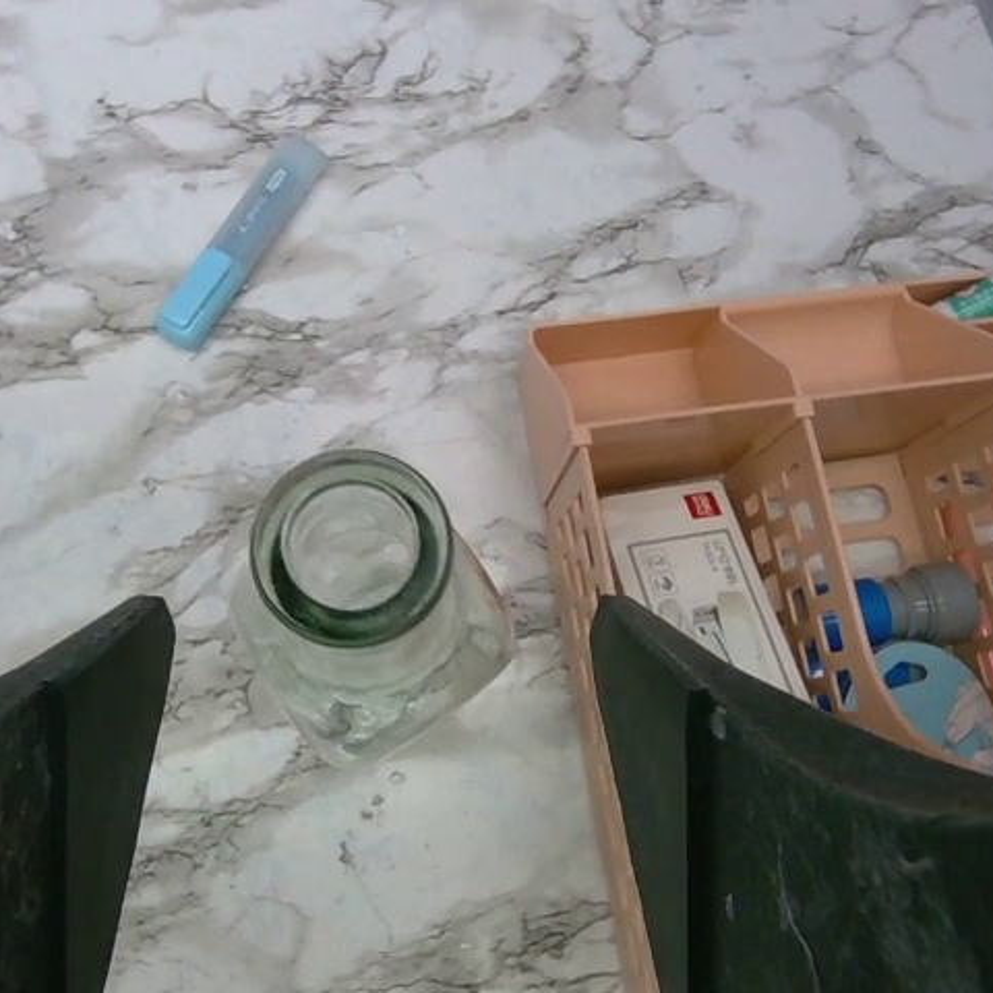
In this image, how far are the gripper's fingertips from the bottle at (365, 605)? Report lengths in inches.
=> 0.9 in.
